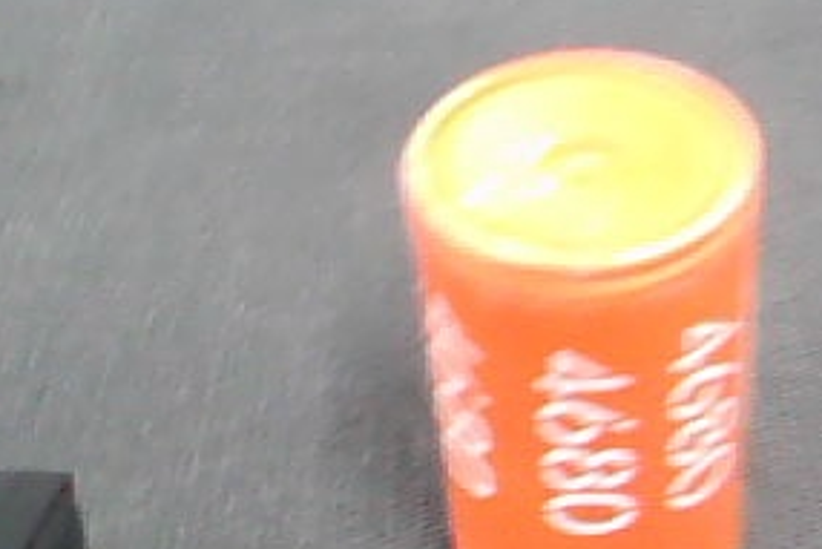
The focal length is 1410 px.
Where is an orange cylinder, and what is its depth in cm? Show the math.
Pixel: (582, 185)
Opposite edges: (426, 345), (751, 361)
Apparent size = √((751 − 426)² + (361 − 345)²) = 325 px
Real size ≈ 4.4 cm
Depth = focal length × real size / apparent size = 1410 × 4.4 / 325 = 19.1 cm
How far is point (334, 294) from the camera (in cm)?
27.8
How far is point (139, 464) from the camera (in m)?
0.244
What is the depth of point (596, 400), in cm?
17.9
